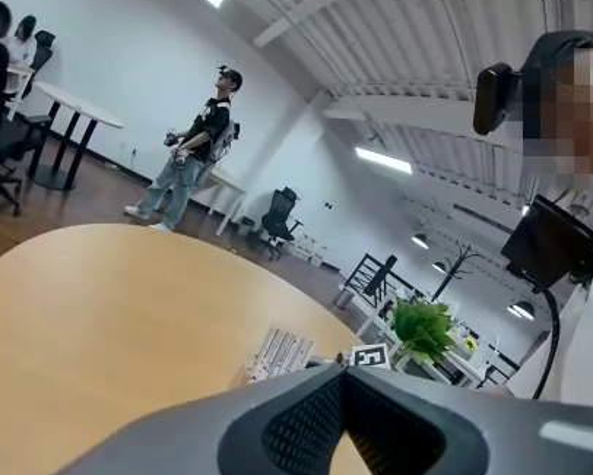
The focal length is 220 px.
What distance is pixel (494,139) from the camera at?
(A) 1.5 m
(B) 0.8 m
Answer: A
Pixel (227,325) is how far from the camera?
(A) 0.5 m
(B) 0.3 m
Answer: A
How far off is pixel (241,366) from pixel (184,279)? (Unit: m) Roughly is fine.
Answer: 0.3 m
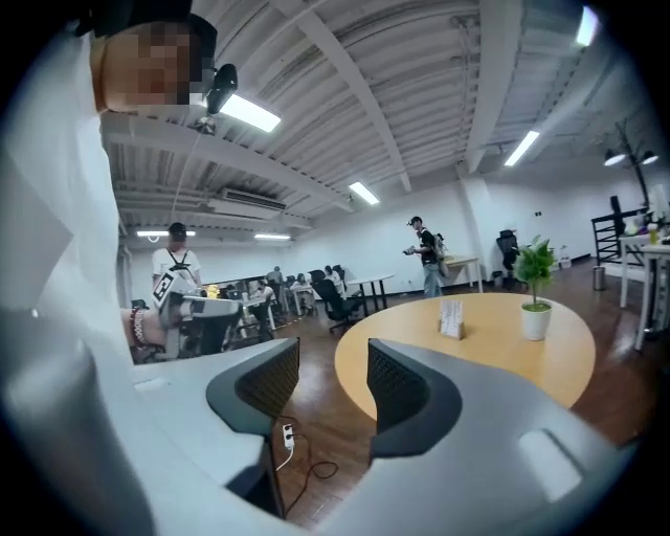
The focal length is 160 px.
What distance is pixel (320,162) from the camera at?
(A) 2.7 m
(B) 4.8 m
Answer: A
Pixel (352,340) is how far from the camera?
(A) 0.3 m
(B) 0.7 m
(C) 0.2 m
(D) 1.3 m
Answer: B
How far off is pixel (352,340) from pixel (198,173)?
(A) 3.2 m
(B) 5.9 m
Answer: A
